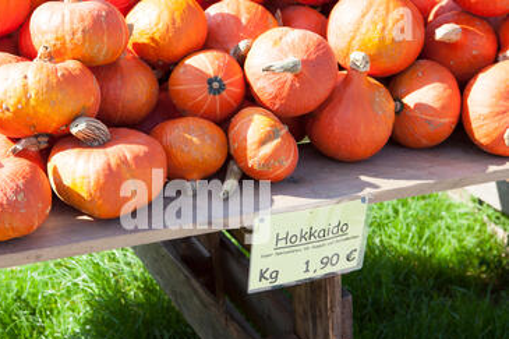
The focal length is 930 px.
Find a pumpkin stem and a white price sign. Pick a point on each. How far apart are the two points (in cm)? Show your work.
Pumpkin stem: at (89, 131), depth ≈ 132.5 cm
White price sign: at (307, 244), depth ≈ 143.4 cm
Offset across the image ≈ 36.3 cm
Depth offset = 143.4 - 132.5 = 10.9 cm
Total distance = sqrt(offset across the image^2 + depth offset^2) = sqrt(36.3^2 + 10.9^2) = 37.9 cm
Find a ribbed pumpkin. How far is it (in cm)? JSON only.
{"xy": [108, 172], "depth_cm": 130.9}
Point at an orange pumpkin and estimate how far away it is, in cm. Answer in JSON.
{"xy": [38, 96], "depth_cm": 130.0}
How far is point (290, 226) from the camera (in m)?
1.398
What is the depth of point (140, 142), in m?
1.354
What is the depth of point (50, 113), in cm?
131.4
